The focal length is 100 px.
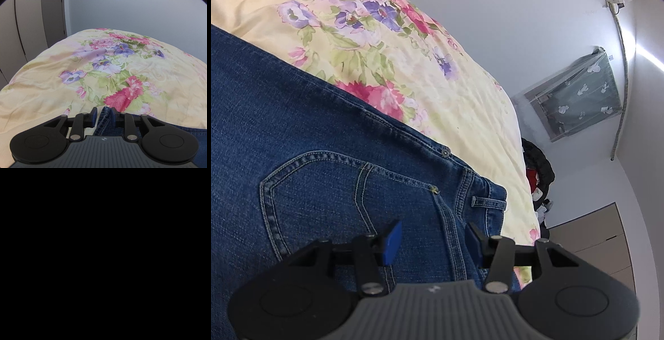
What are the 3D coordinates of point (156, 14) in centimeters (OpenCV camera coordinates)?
(87.8, -118.3, 107.3)

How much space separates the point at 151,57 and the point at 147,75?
0.466ft

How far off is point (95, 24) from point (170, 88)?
2.111m

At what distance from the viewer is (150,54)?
1.204 ft

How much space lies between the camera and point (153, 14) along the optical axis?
1.102 metres

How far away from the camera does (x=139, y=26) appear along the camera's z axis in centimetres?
138.8

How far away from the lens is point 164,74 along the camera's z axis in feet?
0.885

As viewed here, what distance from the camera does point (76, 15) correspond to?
182.6 centimetres

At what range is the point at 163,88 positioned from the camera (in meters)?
0.221

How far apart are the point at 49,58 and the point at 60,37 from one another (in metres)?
2.283

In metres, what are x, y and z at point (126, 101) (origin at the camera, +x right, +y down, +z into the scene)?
(0.048, 0.033, 0.199)

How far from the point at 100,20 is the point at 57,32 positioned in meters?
1.079

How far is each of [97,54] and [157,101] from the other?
0.252 meters

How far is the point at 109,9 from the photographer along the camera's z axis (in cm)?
142.6

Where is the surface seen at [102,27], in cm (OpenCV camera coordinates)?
(-3.6, -125.9, 177.6)

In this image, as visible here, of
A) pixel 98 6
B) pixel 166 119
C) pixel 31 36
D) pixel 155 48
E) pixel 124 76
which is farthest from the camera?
pixel 98 6

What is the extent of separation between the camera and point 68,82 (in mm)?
230

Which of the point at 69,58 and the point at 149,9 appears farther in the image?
the point at 149,9

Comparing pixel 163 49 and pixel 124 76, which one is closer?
pixel 124 76

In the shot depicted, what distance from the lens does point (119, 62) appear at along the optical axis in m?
0.308

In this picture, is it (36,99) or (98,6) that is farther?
(98,6)

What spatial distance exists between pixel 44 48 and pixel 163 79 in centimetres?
160.3

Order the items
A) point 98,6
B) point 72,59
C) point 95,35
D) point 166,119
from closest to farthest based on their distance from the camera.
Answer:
point 166,119 → point 72,59 → point 95,35 → point 98,6
